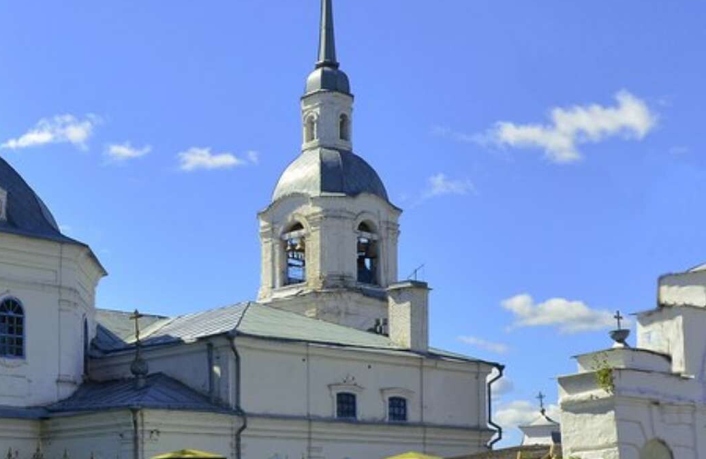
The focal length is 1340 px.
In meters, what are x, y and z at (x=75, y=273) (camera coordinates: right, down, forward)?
(-6.14, 0.98, 29.25)

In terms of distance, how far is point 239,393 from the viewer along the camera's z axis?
2950 centimetres

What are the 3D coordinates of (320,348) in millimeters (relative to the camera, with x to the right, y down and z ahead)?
(-771, 2784, 31531)

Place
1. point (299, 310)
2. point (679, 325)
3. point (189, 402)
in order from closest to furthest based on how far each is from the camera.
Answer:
point (679, 325)
point (189, 402)
point (299, 310)

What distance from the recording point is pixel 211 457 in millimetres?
12006

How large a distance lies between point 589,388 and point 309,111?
2634cm

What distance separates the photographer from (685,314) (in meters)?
19.6

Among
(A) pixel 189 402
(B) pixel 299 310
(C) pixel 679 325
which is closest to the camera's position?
(C) pixel 679 325

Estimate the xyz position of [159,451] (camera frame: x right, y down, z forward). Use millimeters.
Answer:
(-3909, 4489, 26846)

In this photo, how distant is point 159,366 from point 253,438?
9.60 ft

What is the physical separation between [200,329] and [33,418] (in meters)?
5.29

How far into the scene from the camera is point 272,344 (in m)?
30.4

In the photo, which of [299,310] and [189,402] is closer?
[189,402]

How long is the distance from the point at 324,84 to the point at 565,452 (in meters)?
26.9

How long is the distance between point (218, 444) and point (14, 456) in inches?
171

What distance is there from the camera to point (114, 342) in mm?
32366

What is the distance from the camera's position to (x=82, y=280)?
2990cm

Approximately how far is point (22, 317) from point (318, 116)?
17144 millimetres

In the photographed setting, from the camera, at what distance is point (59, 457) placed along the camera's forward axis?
27.7m

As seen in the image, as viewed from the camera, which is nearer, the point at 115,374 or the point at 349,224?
the point at 115,374

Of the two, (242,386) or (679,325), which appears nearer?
(679,325)

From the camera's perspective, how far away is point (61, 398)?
28741 mm

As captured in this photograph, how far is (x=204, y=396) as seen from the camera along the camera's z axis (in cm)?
2966
